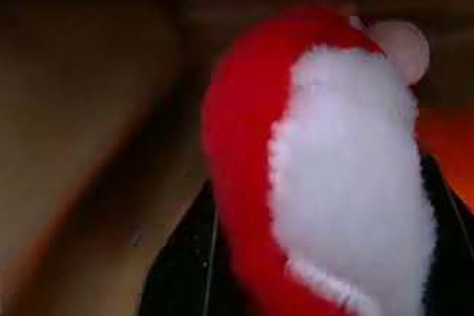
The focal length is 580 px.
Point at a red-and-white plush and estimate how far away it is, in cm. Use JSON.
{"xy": [327, 215], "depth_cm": 5.6}
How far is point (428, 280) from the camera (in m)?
0.061
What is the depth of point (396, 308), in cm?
5.8
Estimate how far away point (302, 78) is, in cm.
6.1
